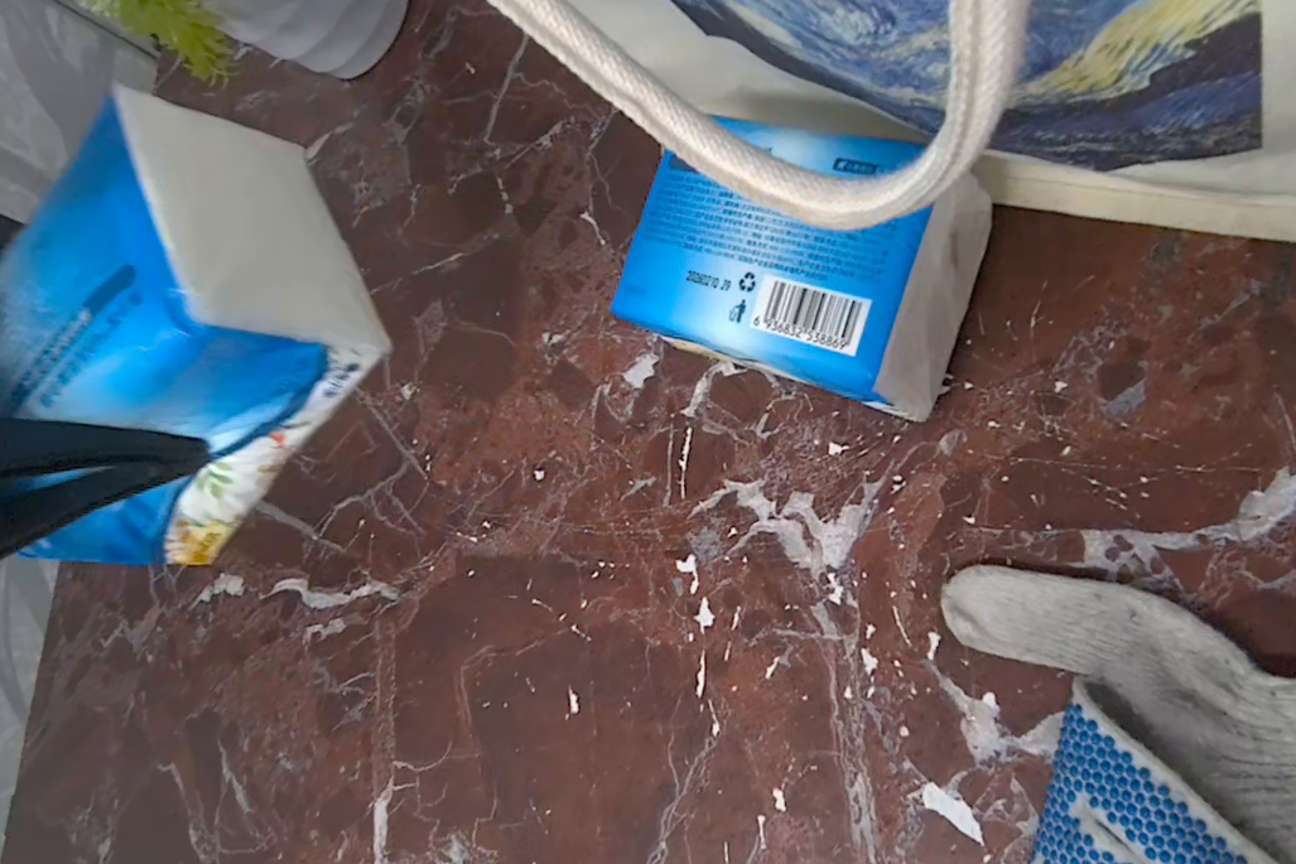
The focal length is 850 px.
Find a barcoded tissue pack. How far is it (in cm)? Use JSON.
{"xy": [825, 307], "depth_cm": 31.5}
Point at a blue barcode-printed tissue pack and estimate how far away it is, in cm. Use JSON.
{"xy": [178, 307], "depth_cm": 23.9}
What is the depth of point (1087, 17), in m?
0.206
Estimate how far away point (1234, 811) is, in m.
0.279
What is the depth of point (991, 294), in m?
0.364
